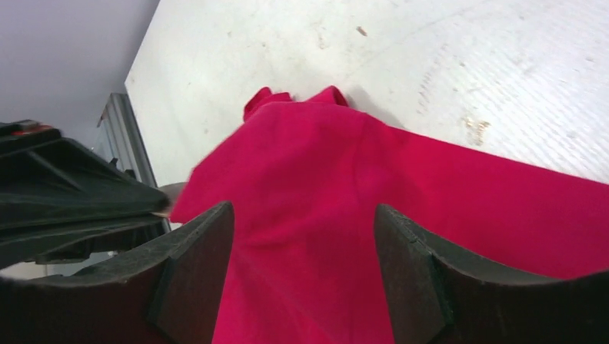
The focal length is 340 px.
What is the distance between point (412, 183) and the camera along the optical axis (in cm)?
22.5

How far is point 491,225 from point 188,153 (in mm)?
364

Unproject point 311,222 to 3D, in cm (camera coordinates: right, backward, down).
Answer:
(0.4, -21.4, 3.2)

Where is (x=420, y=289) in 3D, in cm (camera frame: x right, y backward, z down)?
(3.1, -8.7, 3.1)

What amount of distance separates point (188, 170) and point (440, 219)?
328 millimetres

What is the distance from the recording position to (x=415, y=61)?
23.5 centimetres

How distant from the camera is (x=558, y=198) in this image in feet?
0.564

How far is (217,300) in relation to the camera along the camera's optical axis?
0.121 m

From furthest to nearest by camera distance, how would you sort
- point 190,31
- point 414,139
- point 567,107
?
point 190,31
point 414,139
point 567,107

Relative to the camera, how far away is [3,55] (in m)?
0.515

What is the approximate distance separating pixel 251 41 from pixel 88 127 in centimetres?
49.2

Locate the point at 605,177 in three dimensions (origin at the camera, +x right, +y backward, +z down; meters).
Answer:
(0.150, -0.162, 0.003)

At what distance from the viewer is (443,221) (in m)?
0.210

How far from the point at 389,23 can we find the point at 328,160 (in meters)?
0.120

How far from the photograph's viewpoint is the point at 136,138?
56.5cm

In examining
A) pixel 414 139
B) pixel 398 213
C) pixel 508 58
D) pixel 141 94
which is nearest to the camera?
pixel 398 213

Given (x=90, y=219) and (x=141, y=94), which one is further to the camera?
(x=141, y=94)

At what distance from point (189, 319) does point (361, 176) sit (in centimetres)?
15.6

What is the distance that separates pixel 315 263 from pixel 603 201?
0.155 m

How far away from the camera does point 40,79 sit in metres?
0.564

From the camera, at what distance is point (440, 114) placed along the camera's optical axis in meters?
0.220

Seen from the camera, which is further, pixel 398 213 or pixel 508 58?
pixel 508 58
